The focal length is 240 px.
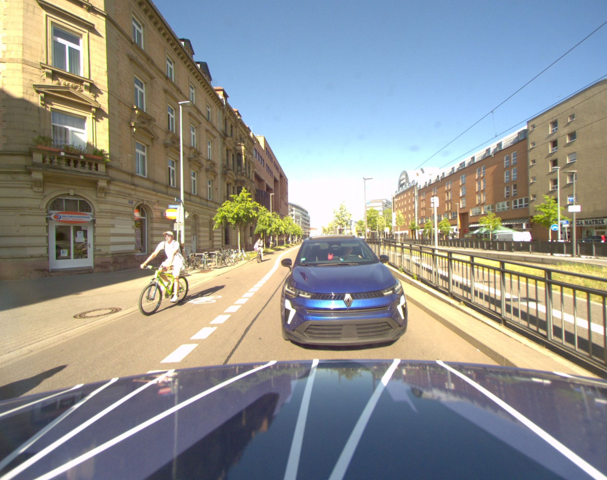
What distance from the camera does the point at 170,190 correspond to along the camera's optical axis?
57.0 feet

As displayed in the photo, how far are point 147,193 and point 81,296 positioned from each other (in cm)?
838

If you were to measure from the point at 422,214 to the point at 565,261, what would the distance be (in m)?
73.3

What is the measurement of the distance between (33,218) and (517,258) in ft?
78.6

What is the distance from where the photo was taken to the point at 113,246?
12670 mm

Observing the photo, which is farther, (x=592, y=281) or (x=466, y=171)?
(x=466, y=171)

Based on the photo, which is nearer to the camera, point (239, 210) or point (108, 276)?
point (108, 276)

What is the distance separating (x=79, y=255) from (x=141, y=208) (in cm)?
407

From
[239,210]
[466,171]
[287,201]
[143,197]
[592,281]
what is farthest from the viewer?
[287,201]

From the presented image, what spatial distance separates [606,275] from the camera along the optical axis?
8.53 m

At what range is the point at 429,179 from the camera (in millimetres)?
73894

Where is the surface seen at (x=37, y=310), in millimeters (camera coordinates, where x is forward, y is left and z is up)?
(6735, 6956, -1859)

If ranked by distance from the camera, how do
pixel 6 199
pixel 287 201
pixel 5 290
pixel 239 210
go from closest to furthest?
pixel 5 290, pixel 6 199, pixel 239 210, pixel 287 201

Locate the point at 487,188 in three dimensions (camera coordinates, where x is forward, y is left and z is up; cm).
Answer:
(4654, -3747, 1040)

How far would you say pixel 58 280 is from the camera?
10.9 m

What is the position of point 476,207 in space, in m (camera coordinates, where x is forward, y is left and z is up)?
(51.79, -39.09, 7.25)

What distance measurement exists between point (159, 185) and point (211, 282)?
9621mm

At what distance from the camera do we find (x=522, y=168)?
38.3 m

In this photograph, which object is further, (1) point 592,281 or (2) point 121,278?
(2) point 121,278

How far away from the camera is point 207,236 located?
22687 mm

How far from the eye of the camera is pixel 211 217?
23.6m

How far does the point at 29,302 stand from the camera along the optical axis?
25.0 ft

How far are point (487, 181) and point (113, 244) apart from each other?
5916 centimetres
